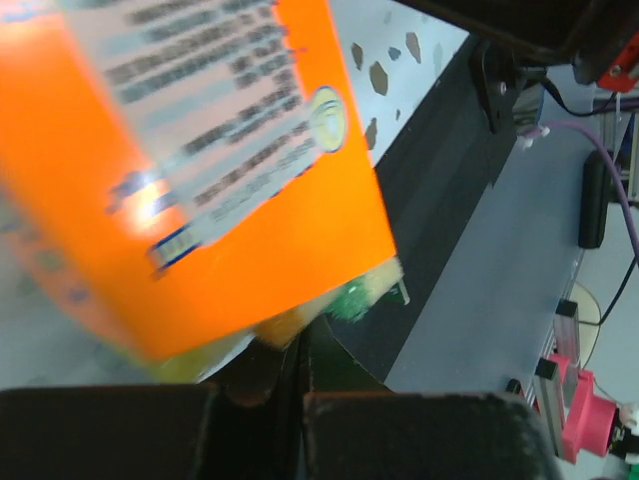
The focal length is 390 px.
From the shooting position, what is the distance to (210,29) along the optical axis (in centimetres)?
6.1

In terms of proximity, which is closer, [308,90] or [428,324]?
[308,90]

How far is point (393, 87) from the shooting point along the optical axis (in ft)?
0.722

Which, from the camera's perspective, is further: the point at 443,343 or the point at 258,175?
the point at 443,343

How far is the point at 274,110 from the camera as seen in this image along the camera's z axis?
70 mm

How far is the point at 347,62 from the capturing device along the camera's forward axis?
0.189 meters

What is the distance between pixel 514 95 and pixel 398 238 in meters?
0.192

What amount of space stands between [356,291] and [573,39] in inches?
3.07

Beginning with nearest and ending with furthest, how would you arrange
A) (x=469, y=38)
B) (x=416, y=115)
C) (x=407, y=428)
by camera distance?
1. (x=407, y=428)
2. (x=416, y=115)
3. (x=469, y=38)

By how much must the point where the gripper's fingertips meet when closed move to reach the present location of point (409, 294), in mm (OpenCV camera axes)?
(65, 10, 114)

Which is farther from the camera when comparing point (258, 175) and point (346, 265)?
point (346, 265)

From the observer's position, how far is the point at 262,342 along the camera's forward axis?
98 millimetres

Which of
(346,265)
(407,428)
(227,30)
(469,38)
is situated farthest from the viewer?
(469,38)

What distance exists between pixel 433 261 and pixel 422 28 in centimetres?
15.1

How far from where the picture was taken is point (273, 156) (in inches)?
2.81

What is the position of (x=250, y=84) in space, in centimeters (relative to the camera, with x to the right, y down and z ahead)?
(-1.3, -2.7, 6.6)

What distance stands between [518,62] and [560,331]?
485mm

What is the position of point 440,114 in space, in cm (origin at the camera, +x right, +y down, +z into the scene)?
(7.7, -8.6, 26.0)

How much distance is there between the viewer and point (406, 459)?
0.030m

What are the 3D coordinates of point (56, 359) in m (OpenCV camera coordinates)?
(-0.082, 0.035, 0.117)

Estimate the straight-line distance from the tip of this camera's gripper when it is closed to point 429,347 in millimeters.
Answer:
183

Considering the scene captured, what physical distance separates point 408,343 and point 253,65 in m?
0.239

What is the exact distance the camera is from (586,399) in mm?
691

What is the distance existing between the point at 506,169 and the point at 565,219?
0.294 meters

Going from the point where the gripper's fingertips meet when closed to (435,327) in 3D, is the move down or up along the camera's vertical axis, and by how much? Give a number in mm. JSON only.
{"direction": "down", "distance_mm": 41}

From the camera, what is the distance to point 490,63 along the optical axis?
28.7cm

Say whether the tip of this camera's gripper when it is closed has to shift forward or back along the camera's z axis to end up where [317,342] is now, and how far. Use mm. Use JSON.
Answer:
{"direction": "back", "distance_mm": 49}
